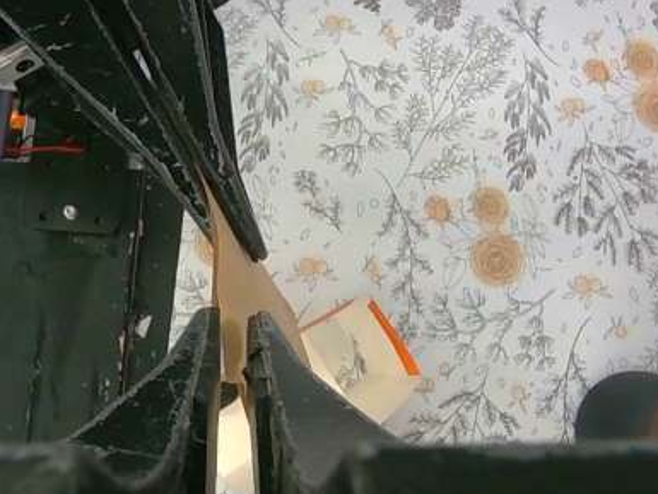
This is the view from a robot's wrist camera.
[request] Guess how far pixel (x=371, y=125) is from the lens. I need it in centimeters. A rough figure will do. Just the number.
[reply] 52
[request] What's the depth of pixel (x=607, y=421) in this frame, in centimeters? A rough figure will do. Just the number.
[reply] 47
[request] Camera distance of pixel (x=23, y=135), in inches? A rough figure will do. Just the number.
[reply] 19
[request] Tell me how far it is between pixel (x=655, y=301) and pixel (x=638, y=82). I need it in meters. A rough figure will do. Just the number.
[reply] 0.17
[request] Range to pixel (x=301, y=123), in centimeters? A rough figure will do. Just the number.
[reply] 51
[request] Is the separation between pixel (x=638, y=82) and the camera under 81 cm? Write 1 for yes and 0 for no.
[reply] 1
